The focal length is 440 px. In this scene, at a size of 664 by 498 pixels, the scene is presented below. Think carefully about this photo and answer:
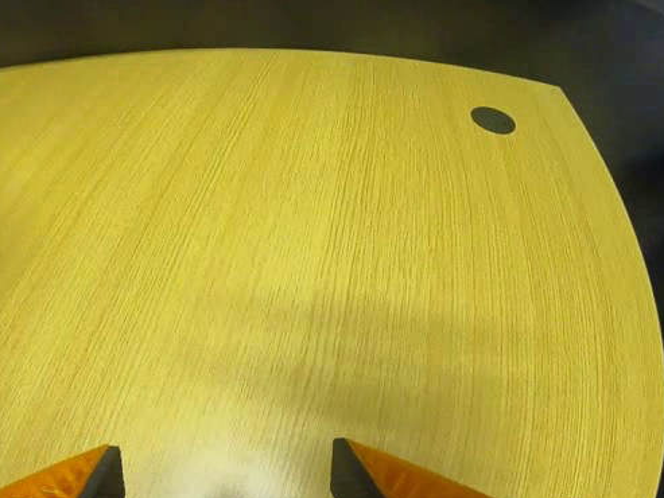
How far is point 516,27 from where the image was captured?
45.7cm

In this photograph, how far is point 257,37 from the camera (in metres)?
0.519

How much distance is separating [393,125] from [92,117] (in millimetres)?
354

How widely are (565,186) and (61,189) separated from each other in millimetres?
517

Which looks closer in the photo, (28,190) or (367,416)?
(367,416)

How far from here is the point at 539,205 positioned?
0.383 m

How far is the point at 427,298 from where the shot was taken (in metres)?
0.315

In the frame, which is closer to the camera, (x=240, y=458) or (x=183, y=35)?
(x=240, y=458)

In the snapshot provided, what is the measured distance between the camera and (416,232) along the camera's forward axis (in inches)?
13.92

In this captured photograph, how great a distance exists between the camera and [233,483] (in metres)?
0.223

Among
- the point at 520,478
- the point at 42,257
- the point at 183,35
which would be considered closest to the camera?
the point at 520,478

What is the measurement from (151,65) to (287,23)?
0.668 feet

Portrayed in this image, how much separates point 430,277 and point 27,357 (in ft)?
1.039

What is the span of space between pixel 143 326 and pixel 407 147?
309 millimetres

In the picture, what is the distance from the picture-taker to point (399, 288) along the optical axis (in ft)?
1.042

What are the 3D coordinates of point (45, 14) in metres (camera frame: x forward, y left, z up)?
(0.452, 0.399, 0.416)

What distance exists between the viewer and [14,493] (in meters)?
0.082

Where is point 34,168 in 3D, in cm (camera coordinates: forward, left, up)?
(38.5, 32.0, 10.5)

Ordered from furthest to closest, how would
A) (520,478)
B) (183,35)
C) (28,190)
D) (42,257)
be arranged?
(183,35), (28,190), (42,257), (520,478)

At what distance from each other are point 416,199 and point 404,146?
81 mm

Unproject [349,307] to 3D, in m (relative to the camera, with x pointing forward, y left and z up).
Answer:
(0.306, -0.013, -0.047)

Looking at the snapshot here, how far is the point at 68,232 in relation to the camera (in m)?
0.333

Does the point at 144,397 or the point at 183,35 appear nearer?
the point at 144,397
